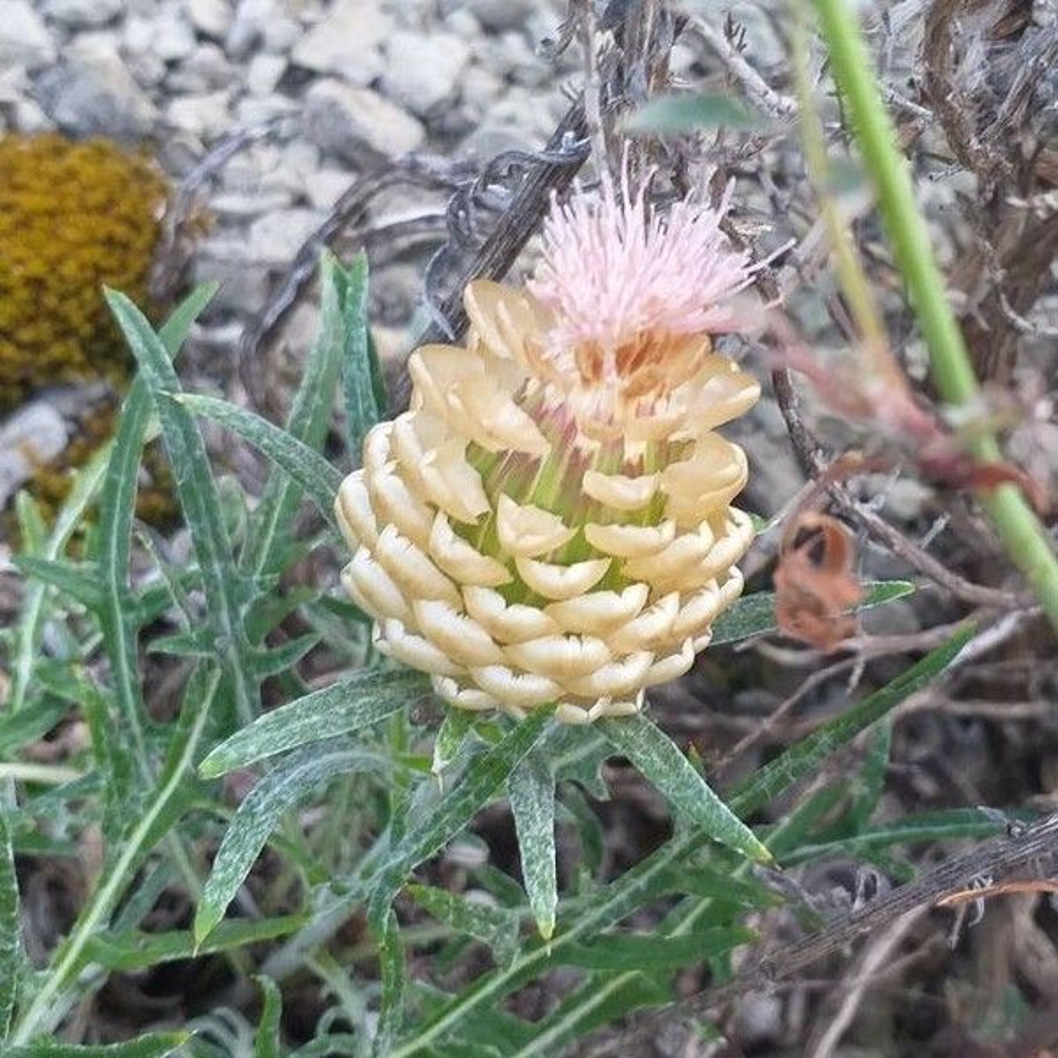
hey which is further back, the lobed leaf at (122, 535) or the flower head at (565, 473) the lobed leaf
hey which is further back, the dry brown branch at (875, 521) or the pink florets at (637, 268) the dry brown branch
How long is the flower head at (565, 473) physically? approx. 4.7 cm
